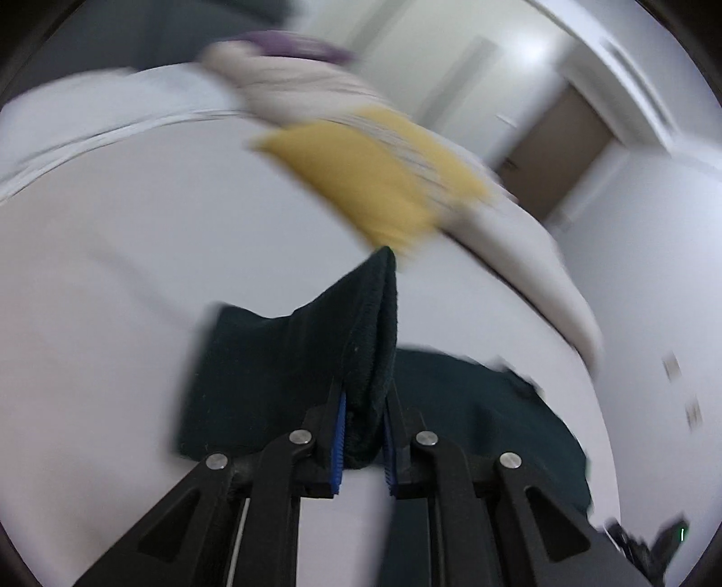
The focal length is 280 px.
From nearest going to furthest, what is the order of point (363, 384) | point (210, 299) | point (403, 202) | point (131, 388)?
point (363, 384)
point (131, 388)
point (210, 299)
point (403, 202)

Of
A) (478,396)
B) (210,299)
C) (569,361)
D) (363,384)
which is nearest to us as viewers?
(363,384)

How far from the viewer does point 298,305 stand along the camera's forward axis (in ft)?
1.037

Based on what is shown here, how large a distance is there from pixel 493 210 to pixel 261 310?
0.864 meters

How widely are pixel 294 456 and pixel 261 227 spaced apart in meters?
0.362

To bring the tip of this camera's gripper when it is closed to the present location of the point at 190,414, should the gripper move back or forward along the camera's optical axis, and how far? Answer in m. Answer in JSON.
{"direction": "forward", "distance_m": 0.046}

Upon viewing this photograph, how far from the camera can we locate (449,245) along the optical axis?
732mm

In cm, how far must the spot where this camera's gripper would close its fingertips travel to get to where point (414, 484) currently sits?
6.8

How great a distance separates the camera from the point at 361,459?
0.106m

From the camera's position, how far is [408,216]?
0.519 metres

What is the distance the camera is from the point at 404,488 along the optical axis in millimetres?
66

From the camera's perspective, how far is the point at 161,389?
175 mm

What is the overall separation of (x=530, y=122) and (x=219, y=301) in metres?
3.070

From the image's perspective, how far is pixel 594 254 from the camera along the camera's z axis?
5.659ft

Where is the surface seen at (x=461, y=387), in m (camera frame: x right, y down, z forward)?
(0.133, 0.101, 0.344)

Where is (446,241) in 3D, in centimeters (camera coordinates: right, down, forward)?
(24.0, -20.1, 74.7)

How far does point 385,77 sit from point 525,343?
7.555 ft

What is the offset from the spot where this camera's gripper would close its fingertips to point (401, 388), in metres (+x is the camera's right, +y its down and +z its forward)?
(0.044, 0.050, 0.167)

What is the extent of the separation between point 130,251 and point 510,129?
3.037 metres

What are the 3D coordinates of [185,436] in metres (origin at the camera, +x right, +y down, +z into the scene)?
(-0.134, 0.095, 0.163)

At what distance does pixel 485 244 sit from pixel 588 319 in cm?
53.3

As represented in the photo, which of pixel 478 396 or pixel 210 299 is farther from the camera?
pixel 478 396

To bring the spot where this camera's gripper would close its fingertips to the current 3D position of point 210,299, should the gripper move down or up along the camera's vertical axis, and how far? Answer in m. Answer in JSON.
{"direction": "up", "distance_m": 0.048}

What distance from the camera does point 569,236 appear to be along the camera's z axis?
84.82 inches

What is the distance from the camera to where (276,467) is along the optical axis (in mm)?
65

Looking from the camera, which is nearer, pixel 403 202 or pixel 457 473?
pixel 457 473

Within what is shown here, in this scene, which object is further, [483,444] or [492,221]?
[492,221]
